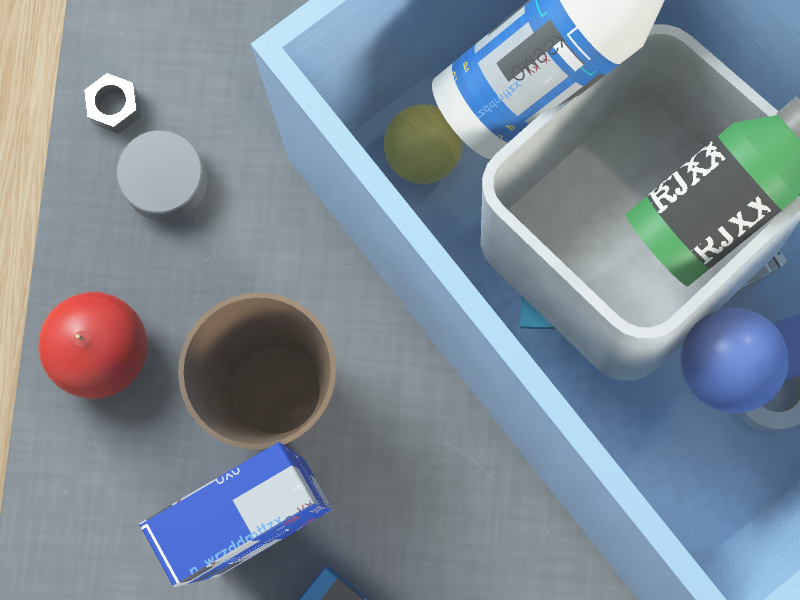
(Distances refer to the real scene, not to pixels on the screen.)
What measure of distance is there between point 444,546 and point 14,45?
107.1 cm

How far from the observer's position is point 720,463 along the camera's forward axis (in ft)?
2.845

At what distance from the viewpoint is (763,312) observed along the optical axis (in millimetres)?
883

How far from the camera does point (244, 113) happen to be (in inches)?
35.89

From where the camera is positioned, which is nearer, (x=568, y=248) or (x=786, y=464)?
(x=568, y=248)

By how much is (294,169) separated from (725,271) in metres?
0.323

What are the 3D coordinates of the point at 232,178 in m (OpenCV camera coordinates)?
(-0.111, -0.081, 0.904)

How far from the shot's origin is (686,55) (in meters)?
0.746

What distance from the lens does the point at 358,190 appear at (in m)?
0.706

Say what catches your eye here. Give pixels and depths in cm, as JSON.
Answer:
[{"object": "nut", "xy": [103, 91], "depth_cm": 90.5}, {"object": "cylinder", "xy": [161, 175], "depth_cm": 88.0}]

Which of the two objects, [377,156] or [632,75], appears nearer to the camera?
[632,75]

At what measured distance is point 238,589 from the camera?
860 millimetres

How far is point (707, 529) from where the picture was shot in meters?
0.860

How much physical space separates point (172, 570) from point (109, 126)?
33.4cm

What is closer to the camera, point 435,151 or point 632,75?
point 632,75

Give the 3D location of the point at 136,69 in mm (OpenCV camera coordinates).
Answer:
(-177, -155, 917)

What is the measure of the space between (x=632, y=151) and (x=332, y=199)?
0.184 metres

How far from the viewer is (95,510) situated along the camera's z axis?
0.869 meters
